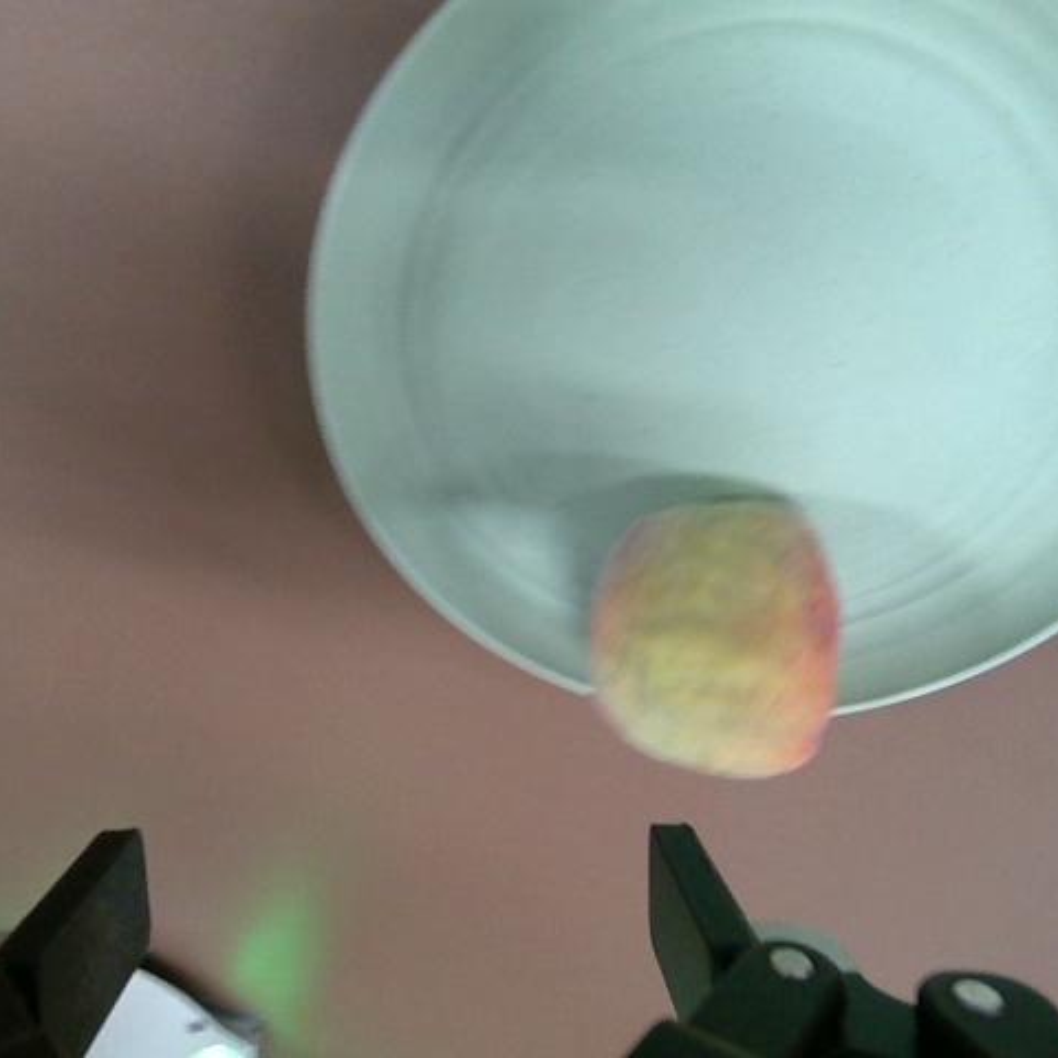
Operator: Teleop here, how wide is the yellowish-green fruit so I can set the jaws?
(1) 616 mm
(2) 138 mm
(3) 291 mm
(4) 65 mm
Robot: 4
